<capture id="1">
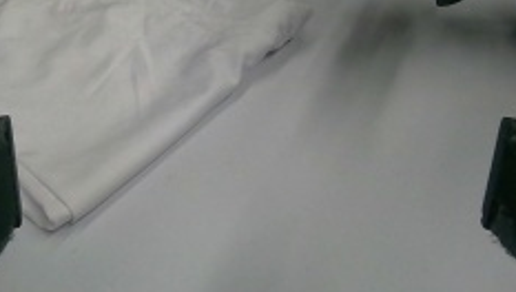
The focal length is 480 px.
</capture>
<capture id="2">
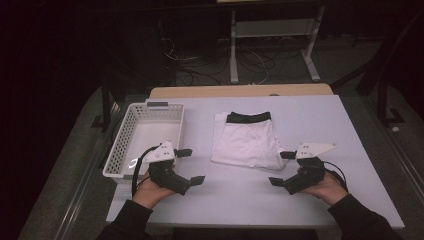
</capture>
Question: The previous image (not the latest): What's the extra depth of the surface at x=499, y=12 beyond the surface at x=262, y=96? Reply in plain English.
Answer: 135 millimetres, approximately.

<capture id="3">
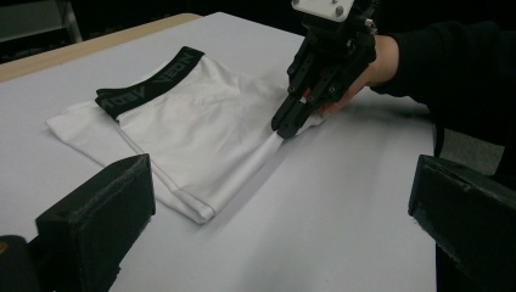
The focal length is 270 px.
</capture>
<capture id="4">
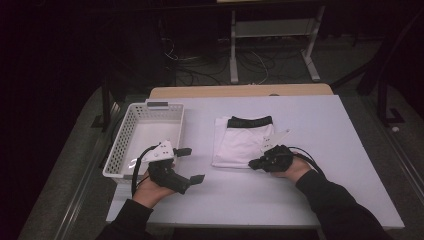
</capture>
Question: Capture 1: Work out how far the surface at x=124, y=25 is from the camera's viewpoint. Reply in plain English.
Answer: It's about 315 millimetres away.

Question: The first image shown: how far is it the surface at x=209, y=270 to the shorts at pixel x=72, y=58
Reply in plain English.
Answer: Somewhere around 160 millimetres.

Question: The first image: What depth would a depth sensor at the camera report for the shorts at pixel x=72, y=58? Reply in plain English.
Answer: About 286 millimetres from the camera.

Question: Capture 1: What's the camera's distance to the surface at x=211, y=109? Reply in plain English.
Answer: Estimated at 286 millimetres.

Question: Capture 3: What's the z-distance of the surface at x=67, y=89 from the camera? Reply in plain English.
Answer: Depth: 331 millimetres.

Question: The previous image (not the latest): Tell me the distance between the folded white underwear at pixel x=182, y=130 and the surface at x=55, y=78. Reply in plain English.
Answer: Straight line: 204 millimetres.

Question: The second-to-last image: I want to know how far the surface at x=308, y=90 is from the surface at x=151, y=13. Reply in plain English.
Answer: They're about 2446 millimetres apart.

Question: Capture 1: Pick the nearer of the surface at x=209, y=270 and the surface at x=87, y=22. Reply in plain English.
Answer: The surface at x=209, y=270 is the nearer one.

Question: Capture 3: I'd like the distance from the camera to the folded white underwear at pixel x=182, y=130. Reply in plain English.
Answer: The camera is 296 millimetres from the folded white underwear at pixel x=182, y=130.

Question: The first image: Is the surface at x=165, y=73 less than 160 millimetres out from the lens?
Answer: Nope

